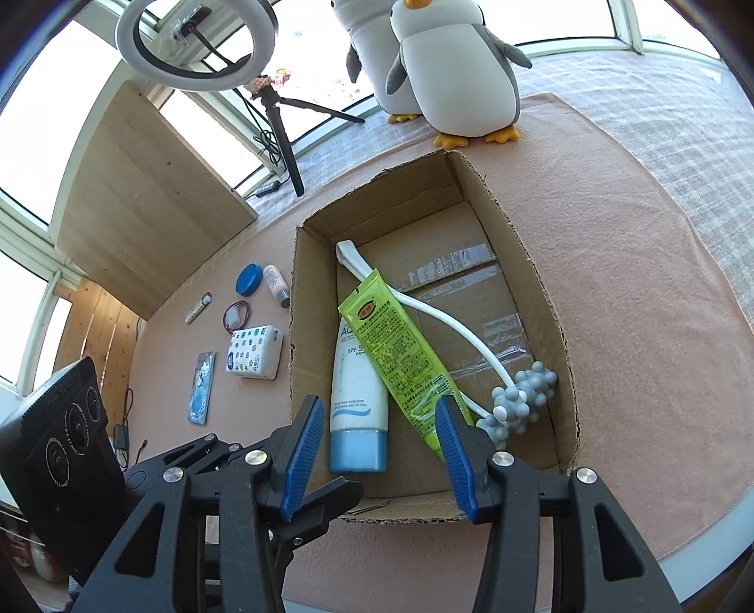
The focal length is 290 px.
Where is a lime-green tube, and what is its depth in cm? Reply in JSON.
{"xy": [412, 371], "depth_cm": 19.0}
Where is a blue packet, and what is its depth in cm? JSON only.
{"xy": [205, 362], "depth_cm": 38.4}
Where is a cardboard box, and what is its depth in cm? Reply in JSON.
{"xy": [425, 222], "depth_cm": 27.0}
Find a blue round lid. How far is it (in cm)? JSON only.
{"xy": [249, 277], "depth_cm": 38.6}
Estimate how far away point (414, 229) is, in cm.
27.4
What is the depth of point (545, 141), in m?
0.240
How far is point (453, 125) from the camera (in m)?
0.267
